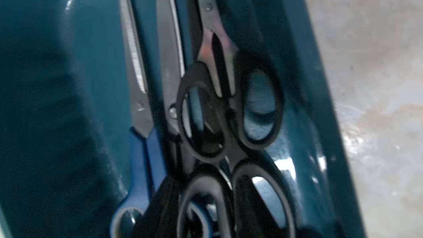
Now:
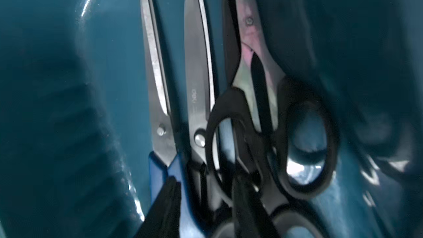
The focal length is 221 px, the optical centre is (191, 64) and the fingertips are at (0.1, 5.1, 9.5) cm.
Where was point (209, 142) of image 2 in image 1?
[179, 110]
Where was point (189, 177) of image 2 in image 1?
[165, 147]
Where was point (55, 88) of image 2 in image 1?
[41, 75]
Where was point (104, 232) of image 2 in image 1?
[89, 209]
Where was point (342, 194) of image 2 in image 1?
[289, 145]
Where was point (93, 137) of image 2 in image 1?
[78, 121]
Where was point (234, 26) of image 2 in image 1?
[197, 12]
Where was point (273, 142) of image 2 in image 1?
[232, 105]
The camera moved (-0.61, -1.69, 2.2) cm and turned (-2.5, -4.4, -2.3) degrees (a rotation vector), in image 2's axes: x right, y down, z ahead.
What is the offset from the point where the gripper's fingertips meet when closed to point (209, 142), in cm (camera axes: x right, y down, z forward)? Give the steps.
In image 1: (179, 110)
Lens distortion: small
With the camera's turn undone = (179, 110) rotated by (2.5, 4.4, 2.3) degrees = (194, 100)
Disparity in y = 100 − 142 = -42 px
Pixels from centre = 100 − 64 = 36 px
Depth = (focal length × move down − pixels from centre × move ahead) / disparity = (221 × (-1.69) − 36 × 2.2) / (-42) = (-373.49 − 79.2) / (-42) = -452.69 / (-42) = 10.8 cm
Right of the camera ≈ 0.8 cm
Down from the camera ≈ 3.5 cm
Offset = (right, down, depth) − fingertips = (0.8, 3.5, 10.8) − (0.1, 5.1, 9.5) = (0.7, -1.6, 1.3) cm
Between the fingers? no
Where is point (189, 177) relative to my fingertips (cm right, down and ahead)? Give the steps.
In image 1: (165, 147)
Lens distortion: small
With the camera's turn undone = (165, 147) rotated by (2.5, 4.4, 2.3) degrees = (179, 135)
Disparity in y = 135 − 177 = -42 px
Pixels from centre = 135 − 64 = 71 px
Depth = (focal length × move down − pixels from centre × move ahead) / disparity = (221 × (-1.69) − 71 × 2.2) / (-42) = (-373.49 − 156.2) / (-42) = -529.69 / (-42) = 12.6 cm
Right of the camera ≈ -0.2 cm
Down from the camera ≈ 6.0 cm
Offset = (right, down, depth) − fingertips = (-0.2, 6.0, 12.6) − (0.1, 5.1, 9.5) = (-0.3, 0.9, 3.1) cm
Between the fingers? no
